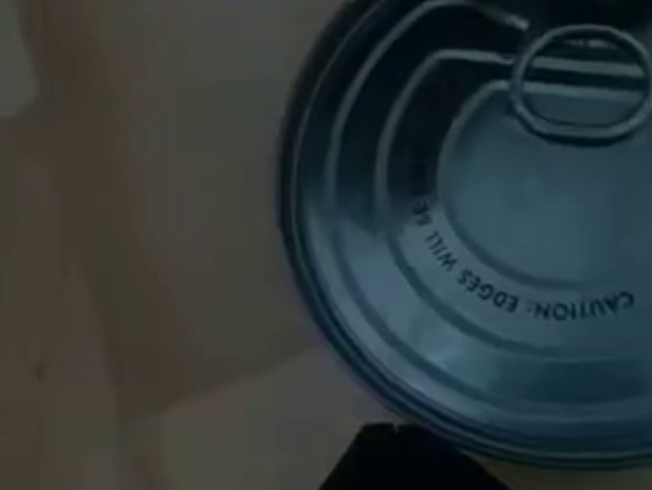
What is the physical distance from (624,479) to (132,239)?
4.19 inches

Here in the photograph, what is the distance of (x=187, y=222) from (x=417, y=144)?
56 millimetres

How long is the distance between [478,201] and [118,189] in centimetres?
8.1

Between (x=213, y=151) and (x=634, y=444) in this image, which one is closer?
(x=634, y=444)

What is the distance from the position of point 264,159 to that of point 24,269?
0.193ft

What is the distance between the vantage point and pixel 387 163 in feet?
0.424

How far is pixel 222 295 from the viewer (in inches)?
6.05

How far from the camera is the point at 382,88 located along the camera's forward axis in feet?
0.424

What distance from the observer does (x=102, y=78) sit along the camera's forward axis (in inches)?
6.96

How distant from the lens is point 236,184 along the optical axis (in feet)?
0.525

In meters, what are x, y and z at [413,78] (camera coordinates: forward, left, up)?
(0.129, -0.014, 0.027)

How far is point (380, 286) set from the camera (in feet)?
0.416

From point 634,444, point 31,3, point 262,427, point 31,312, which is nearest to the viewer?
point 634,444

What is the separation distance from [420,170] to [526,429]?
45 mm

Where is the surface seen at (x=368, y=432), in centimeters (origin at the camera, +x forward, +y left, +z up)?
(9.7, -0.5, -2.4)

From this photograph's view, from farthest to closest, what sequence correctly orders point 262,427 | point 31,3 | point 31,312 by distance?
point 31,3, point 31,312, point 262,427

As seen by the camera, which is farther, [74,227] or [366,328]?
[74,227]

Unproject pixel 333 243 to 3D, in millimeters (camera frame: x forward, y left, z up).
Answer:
(130, -1, 0)

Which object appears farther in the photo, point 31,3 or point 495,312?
point 31,3

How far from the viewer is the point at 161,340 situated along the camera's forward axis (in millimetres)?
154

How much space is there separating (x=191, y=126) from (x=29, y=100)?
0.141ft

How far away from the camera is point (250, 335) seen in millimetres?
150

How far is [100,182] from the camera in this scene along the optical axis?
16.9 cm
